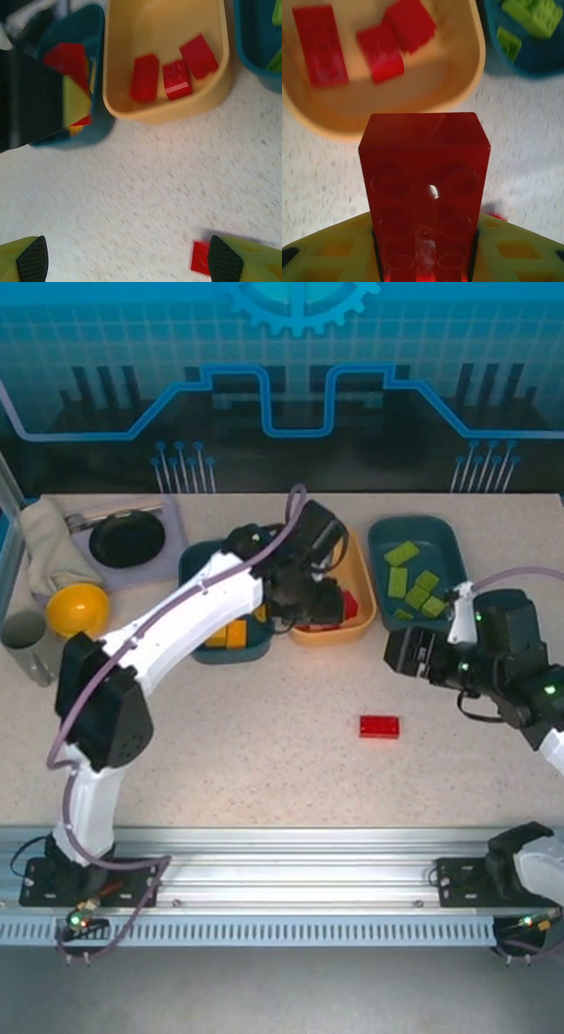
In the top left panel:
**Question:** Would the hand remain short of the loose brick near (200,257) following a 20 cm forward move along its axis? Format: JSON
**Answer:** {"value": false}

**Question:** Do the fingers need to come up or go down in the wrist cam's view to aim at the loose brick near (200,257)? Format: JSON
**Answer:** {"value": "down"}

**Question:** Would lining up on the loose brick near (200,257) mean heading right? Format: JSON
**Answer:** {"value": true}

